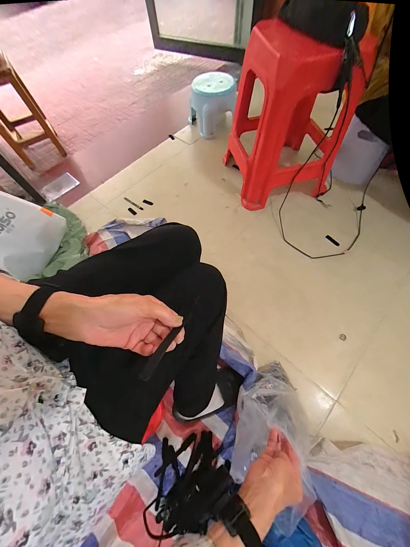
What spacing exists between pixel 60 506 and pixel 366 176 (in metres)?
1.41

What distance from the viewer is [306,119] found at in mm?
910

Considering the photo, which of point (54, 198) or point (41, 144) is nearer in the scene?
point (54, 198)

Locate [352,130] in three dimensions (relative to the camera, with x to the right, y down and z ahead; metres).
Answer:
(0.613, -0.596, 0.859)

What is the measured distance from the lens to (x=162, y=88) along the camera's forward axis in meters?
1.35

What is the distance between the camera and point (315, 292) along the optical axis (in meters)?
0.73

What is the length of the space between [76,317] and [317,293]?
73.4 cm

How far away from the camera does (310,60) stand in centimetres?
59.0

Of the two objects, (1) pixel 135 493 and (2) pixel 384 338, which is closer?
(1) pixel 135 493

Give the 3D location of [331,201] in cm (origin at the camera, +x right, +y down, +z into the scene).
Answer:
(57.5, -32.8, 93.5)

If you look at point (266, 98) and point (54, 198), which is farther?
point (54, 198)

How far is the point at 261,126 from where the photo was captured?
0.72m

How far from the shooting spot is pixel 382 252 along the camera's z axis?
0.83m

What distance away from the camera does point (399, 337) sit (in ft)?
2.33

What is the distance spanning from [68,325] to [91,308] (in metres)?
0.03

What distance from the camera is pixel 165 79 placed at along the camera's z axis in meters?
1.47

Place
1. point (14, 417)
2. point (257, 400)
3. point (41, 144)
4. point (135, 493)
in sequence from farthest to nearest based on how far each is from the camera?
point (41, 144)
point (135, 493)
point (257, 400)
point (14, 417)

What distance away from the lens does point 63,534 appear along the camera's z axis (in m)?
0.24

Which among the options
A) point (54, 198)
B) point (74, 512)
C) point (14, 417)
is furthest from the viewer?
point (54, 198)

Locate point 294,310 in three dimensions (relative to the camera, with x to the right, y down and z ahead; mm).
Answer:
(317, 130, 732)

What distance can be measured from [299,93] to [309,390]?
2.973ft

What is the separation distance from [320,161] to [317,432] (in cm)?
93.2

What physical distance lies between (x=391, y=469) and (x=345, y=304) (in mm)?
435
